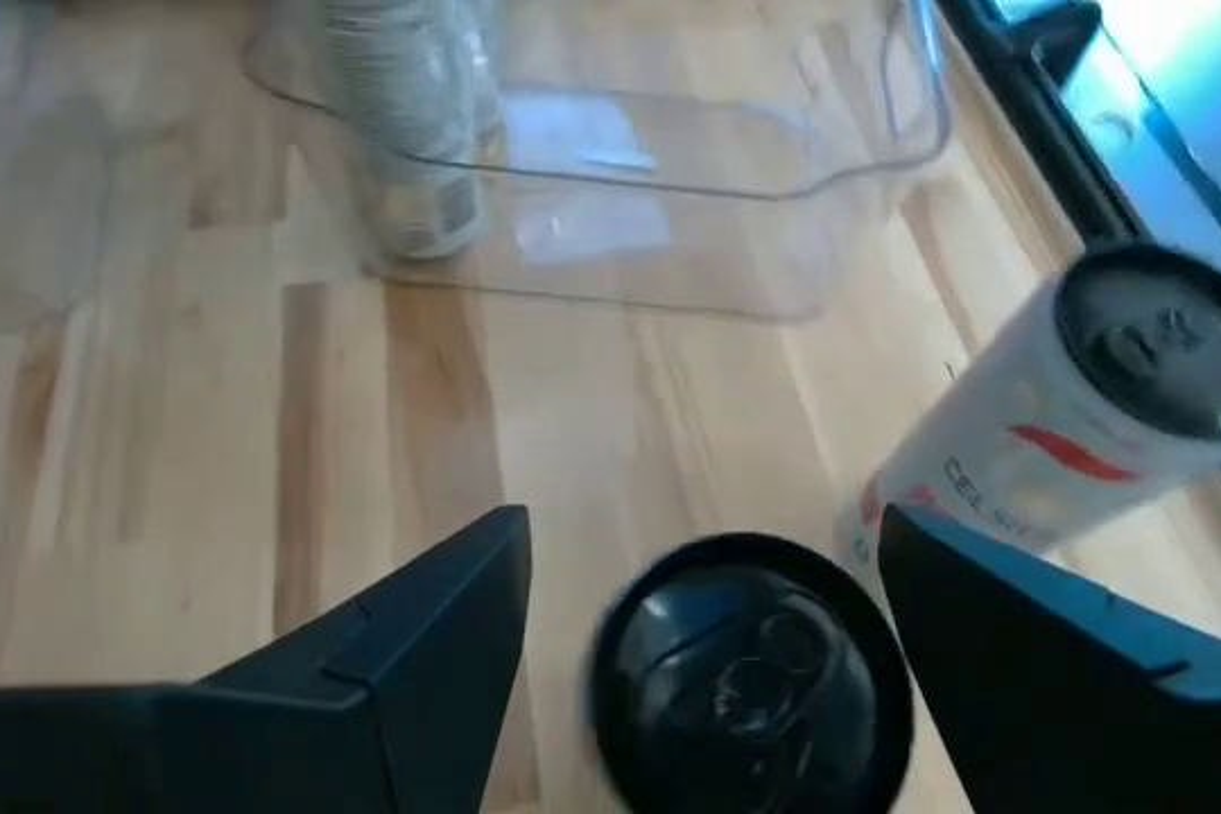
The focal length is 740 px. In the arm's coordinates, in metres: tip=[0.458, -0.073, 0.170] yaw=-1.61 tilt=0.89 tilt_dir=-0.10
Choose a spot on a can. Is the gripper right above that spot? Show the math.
Can: at (1127, 385)
Going straight down, the gripper lands at: (695, 580)
Error right in the picture: about 0.098 m
Error up in the picture: about 0.047 m
Picture right, in the arm's axes = (cos(yaw), sin(yaw)) = (cos(-1.61), sin(-1.61)) = (-0.039, -0.999)
Picture up, in the arm's axes = (-sin(yaw), cos(yaw)) = (0.999, -0.039)
Move = error right * picture right + error up * picture up = 0.098 * (-0.039, -0.999) + 0.047 * (0.999, -0.039) = (0.043, -0.100) m
Target = tip + move = (0.458, -0.073) + (0.043, -0.100) = (0.501, -0.173) m
Length of the move = sqrt(0.043^2 + (-0.100)^2) = 0.109 m
Lined up (within 0.02 m)? 0.109 >= 0.02, so no
